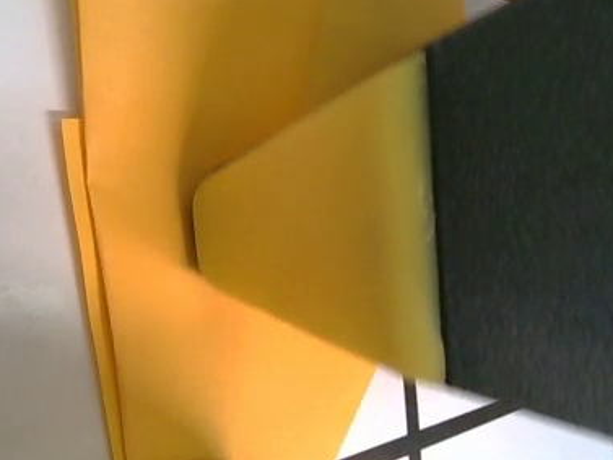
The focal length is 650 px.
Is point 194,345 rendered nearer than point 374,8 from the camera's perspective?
Yes

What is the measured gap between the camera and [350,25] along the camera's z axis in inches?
4.83

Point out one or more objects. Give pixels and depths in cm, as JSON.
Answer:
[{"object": "paper", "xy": [233, 44], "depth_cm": 10.1}]

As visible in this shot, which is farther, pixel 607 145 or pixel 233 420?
pixel 233 420

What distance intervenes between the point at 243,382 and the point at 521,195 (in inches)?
2.03

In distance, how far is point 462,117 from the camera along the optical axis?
0.067 metres

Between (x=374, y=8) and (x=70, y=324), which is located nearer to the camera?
(x=70, y=324)

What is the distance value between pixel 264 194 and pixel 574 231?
3.5 cm

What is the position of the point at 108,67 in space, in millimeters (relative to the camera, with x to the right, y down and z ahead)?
(-27, -22, 86)

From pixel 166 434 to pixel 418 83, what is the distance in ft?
0.188

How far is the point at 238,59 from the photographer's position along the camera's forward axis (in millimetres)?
102

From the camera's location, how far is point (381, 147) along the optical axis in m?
0.069

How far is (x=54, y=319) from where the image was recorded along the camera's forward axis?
3.11 inches

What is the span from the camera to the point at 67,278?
8.1 centimetres

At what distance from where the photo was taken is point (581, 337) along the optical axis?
0.220 feet

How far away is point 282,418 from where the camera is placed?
10.3 cm

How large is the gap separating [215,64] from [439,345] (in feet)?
0.181

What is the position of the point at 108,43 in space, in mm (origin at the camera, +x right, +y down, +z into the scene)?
(-27, -25, 86)
